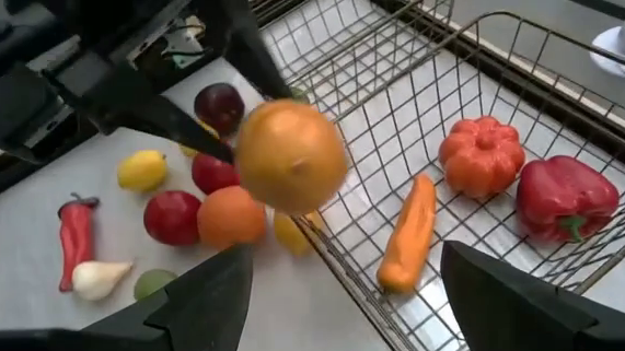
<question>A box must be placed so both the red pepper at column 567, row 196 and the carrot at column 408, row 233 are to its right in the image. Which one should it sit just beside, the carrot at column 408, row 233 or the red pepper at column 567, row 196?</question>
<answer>the carrot</answer>
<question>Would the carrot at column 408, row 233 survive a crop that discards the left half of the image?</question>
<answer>yes</answer>
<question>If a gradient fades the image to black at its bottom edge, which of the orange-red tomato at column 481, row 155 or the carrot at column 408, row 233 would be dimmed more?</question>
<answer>the carrot</answer>
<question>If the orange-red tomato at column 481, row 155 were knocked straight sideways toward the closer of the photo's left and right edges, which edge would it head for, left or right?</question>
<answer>right</answer>
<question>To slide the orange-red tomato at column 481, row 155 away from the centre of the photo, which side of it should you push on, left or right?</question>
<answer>left</answer>
